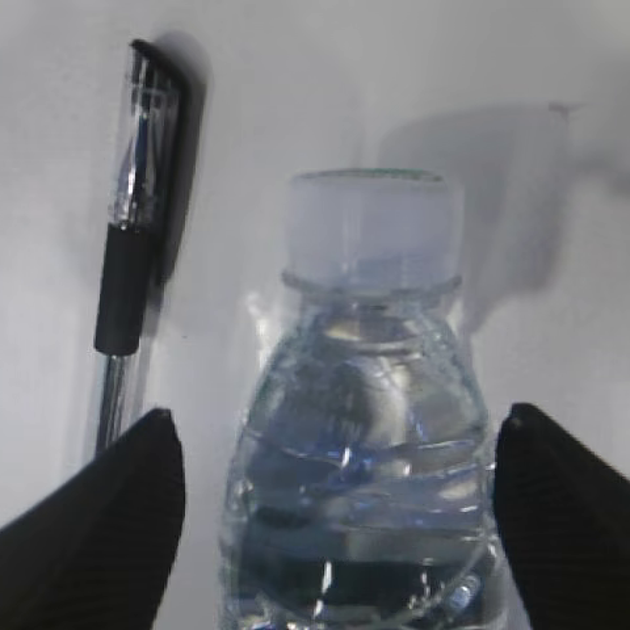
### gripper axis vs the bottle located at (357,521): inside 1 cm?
No

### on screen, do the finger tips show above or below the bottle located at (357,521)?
Above.

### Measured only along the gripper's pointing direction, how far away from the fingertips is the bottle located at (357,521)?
Approx. 9 mm.

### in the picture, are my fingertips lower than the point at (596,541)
No.

